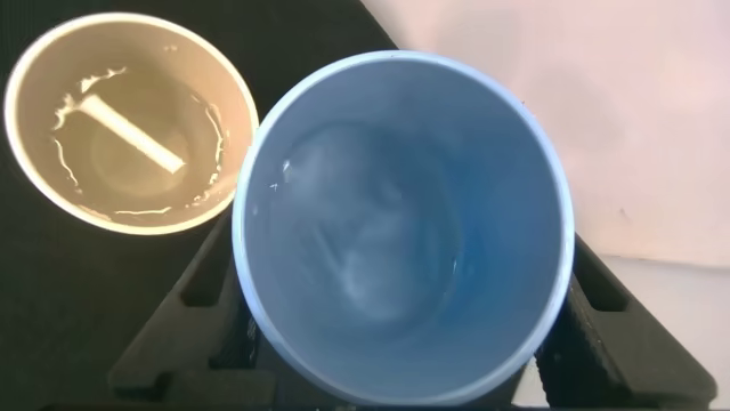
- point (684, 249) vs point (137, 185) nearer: Point (137, 185)
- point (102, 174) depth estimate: 7.7 inches
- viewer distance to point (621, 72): 10.8 inches
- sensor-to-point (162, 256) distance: 8.9 inches
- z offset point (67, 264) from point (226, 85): 1.7 inches
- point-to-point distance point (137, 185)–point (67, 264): 2.2 inches
